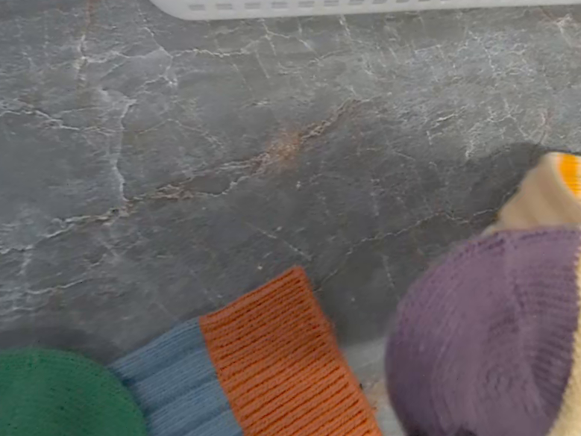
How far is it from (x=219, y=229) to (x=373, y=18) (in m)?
0.115

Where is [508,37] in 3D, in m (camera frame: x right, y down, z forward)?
(0.109, -0.085, 0.231)

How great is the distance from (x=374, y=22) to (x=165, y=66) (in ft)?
0.307

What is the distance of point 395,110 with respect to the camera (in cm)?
22.1

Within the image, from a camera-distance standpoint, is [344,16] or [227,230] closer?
[227,230]

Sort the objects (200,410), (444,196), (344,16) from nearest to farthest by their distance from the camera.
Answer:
(200,410) → (444,196) → (344,16)

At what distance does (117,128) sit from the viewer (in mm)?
221

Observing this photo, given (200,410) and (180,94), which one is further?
(180,94)

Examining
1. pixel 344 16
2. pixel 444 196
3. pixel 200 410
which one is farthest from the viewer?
pixel 344 16

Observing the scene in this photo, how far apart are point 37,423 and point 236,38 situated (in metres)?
0.149

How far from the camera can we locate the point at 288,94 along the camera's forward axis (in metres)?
0.223

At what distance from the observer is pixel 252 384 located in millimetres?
192

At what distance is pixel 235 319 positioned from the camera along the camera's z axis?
0.197 metres

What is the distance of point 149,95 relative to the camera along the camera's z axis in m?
0.224

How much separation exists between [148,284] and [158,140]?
0.053m

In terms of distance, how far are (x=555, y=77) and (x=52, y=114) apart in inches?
8.67

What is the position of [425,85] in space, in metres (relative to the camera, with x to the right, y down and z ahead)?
(0.063, -0.058, 0.224)

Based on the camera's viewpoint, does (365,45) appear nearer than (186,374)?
No

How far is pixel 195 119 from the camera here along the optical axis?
0.726 feet

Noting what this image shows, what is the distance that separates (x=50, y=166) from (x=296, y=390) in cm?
12.0

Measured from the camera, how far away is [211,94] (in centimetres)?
22.4

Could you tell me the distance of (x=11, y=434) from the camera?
0.181 metres

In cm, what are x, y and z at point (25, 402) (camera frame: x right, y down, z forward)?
(-7.6, 5.1, 18.4)
